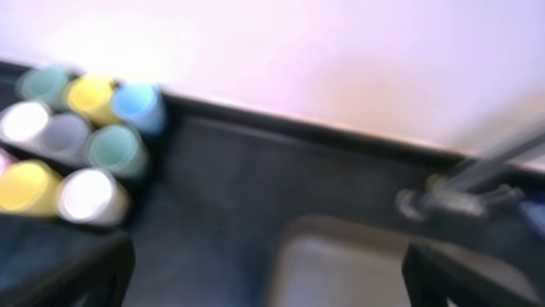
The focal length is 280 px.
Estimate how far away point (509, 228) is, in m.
0.473
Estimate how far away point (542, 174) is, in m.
0.471
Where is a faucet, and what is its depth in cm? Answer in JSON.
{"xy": [460, 200], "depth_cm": 42.9}
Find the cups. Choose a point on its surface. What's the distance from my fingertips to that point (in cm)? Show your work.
Where the fingertips would meet: at (271, 242), depth ~ 9.9 cm
Cups: at (85, 194), depth ~ 40.3 cm
Ahead = object depth - fingertip depth = 40.3 - 9.9 = 30.4 cm
Right of the fingertips ~ -27.0 cm
Down from the fingertips ~ 2.6 cm
Straight-line distance = sqrt(ahead**2 + right**2 + down**2) = sqrt(30.4**2 + (-27.0)**2 + 2.6**2) = 40.7 cm
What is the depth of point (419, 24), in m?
0.300
